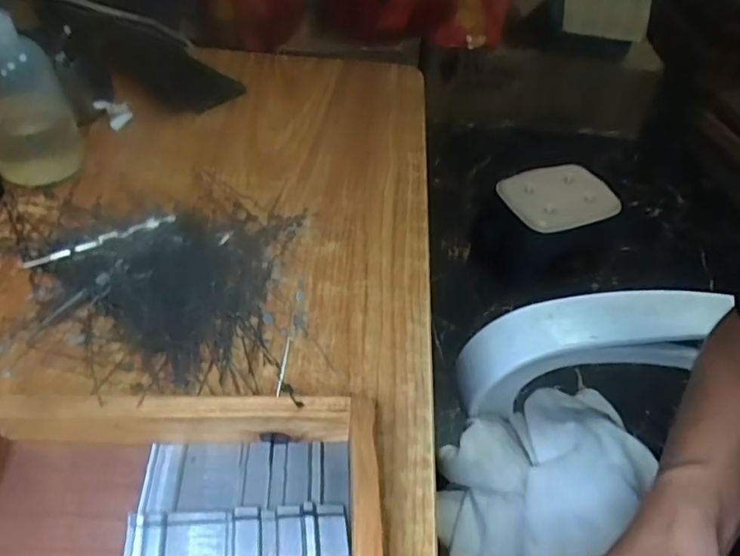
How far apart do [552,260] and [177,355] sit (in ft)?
4.344

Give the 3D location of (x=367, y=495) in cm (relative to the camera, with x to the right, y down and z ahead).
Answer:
(-0.1, 10.1, 26.8)

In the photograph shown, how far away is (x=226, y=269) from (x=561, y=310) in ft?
0.958

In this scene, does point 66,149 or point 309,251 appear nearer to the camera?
point 309,251

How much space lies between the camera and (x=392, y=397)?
1.112 feet

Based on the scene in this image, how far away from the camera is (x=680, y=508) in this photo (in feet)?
0.907

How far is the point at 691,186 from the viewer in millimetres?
1790

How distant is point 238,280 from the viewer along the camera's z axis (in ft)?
1.274

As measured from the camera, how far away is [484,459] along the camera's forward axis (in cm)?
47.2

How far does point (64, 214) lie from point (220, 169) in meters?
0.121

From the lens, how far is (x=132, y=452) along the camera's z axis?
301mm

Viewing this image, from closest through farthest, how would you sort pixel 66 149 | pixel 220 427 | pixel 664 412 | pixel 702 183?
pixel 220 427 < pixel 66 149 < pixel 664 412 < pixel 702 183

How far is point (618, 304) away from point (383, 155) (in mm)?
251

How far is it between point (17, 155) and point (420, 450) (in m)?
0.367

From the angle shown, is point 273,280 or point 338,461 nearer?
point 338,461

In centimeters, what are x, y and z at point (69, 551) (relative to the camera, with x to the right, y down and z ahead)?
(-13.9, 12.6, 26.8)

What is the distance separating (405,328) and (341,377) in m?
0.057

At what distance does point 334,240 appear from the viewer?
0.428 m

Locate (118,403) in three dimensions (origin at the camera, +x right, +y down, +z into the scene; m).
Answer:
(-0.125, 0.062, 0.288)

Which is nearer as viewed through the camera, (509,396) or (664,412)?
(509,396)

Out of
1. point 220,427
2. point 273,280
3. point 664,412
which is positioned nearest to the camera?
point 220,427

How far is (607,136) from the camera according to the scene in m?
2.012

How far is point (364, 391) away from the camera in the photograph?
13.42 inches
